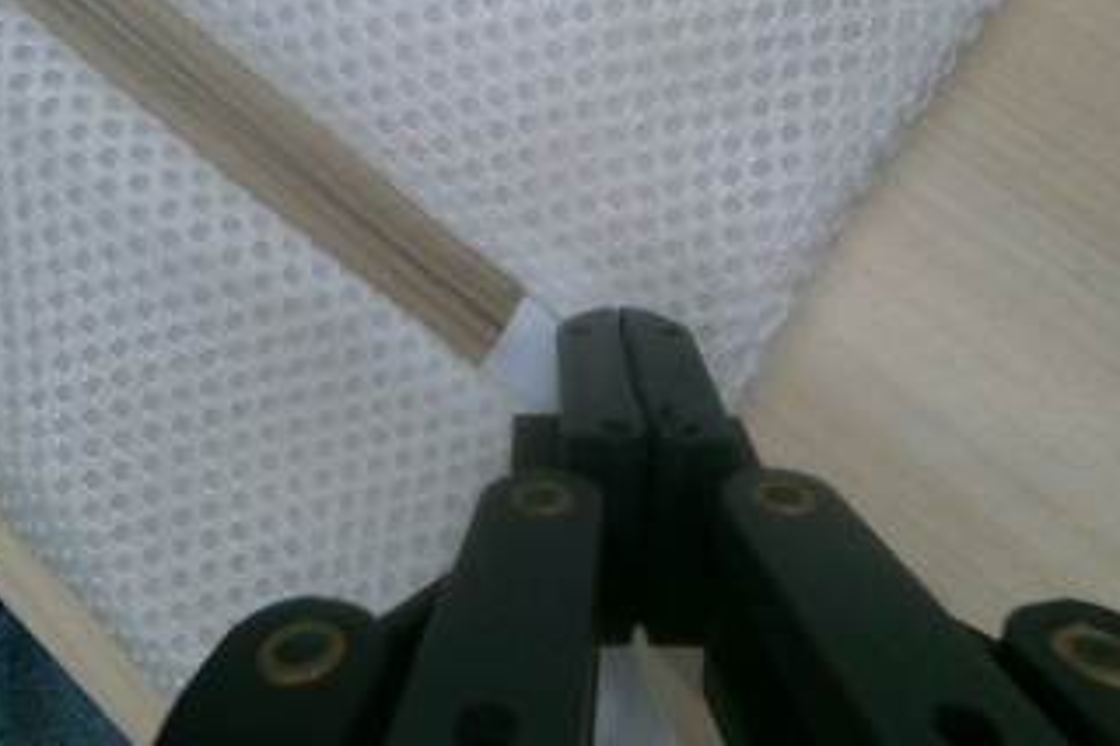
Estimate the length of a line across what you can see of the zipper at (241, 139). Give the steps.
Physical span ≈ 1.3 cm
Edge pixels: (220, 166), (279, 93)
Span in pixels = √((279 − 220)² + (166 − 93)²) = 94 px
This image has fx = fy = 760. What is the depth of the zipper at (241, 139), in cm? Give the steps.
Distance from the camera = focal length × physical span / span in pixels = 760 × 1.3 / 94 = 10.5 cm
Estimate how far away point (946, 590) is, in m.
0.10
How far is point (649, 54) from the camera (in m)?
0.10
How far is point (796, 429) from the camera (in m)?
0.11
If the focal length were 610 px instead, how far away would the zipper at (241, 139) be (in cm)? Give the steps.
Distance from the camera = focal length × physical span / span in pixels = 610 × 1.3 / 94 = 8.4 cm
